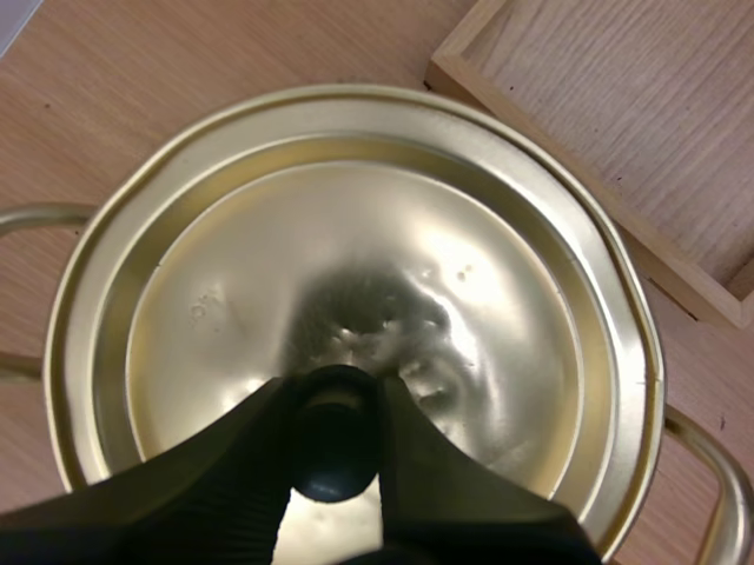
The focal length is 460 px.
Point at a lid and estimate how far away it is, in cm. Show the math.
Position in the image: (375, 228)
Edges: (68, 266), (656, 341)
Size in the image = sqrt((656 - 68)^2 + (341 - 266)^2) = 593 px
Real size: about 16.3 cm
Distance = focal length * real size / size in the image = 460 * 16.3 / 593 = 12.6 cm
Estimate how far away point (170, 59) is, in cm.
19.7
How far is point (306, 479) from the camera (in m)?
0.114
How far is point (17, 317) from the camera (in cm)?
20.7
